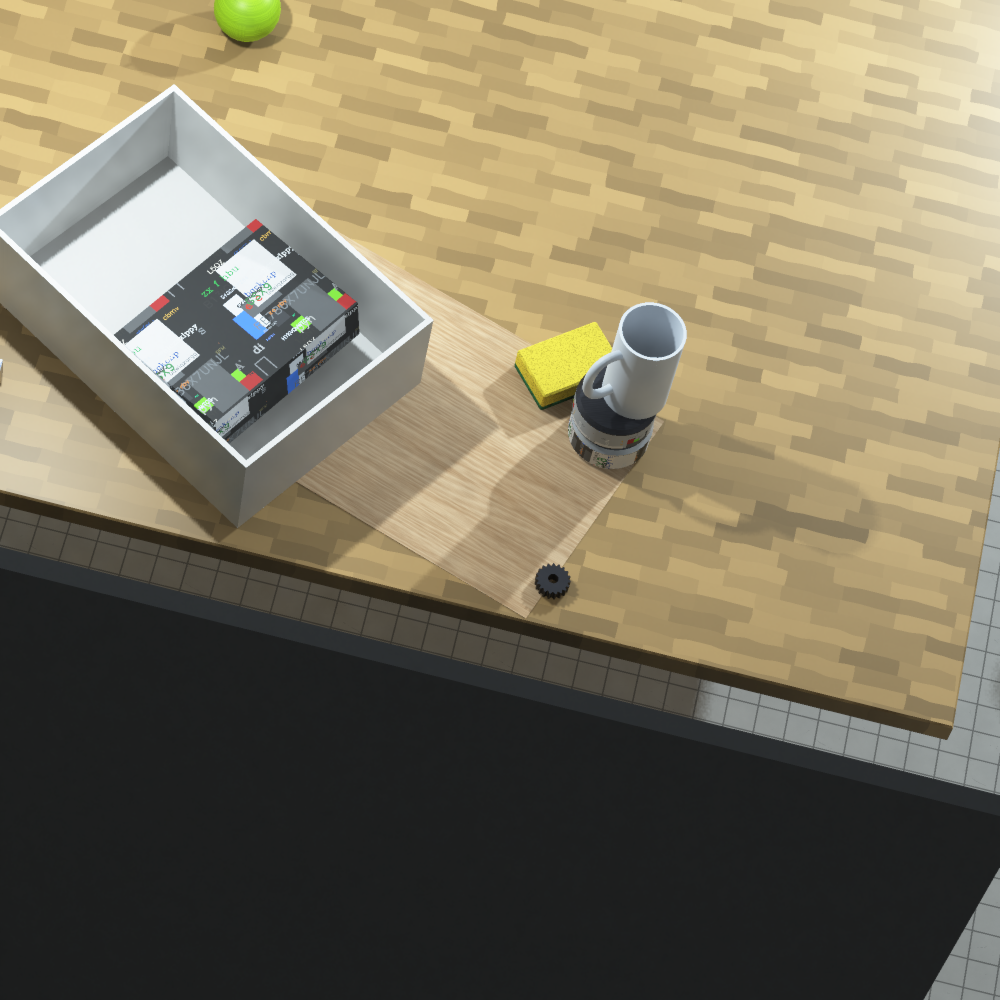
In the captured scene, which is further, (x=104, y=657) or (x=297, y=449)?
(x=297, y=449)

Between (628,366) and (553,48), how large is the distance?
530 mm

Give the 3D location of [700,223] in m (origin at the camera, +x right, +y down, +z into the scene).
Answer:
(0.214, -0.295, 4.117)

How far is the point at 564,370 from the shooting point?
396.7cm

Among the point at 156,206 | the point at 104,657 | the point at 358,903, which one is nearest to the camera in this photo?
the point at 104,657

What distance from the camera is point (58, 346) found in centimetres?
391.2

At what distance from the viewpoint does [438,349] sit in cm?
399.4

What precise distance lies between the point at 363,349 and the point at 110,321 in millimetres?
261

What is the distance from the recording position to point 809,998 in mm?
3713

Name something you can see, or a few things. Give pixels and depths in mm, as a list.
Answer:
- mug (640,361): 3808 mm
- gear (549,586): 3857 mm

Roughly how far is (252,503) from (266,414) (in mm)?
124

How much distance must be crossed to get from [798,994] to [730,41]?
43.95 inches

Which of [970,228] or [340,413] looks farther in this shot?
[970,228]

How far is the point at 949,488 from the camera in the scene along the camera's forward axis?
3991mm

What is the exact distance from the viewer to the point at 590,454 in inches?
154.74

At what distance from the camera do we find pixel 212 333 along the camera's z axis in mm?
3869

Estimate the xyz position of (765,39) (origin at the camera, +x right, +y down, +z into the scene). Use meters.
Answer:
(0.293, -0.508, 4.252)

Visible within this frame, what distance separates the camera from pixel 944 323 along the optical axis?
4.093 meters
